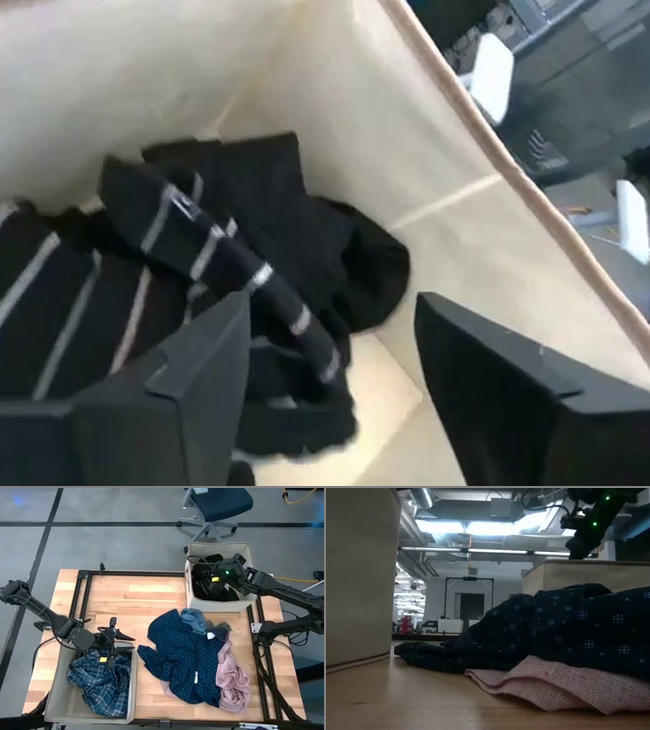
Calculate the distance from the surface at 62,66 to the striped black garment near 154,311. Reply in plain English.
Close to 9.4 cm.

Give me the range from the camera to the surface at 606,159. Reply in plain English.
158.9 cm, roughly.

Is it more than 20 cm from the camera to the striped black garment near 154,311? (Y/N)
N.

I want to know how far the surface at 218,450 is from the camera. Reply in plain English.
Close to 8.6 cm.

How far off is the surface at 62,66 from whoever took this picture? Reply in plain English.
Maybe 14.9 cm.

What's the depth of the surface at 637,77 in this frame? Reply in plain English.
146.0 cm from the camera.

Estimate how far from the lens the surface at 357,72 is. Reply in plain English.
Roughly 24.7 cm.

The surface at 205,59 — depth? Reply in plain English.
I'd say 22.2 cm.

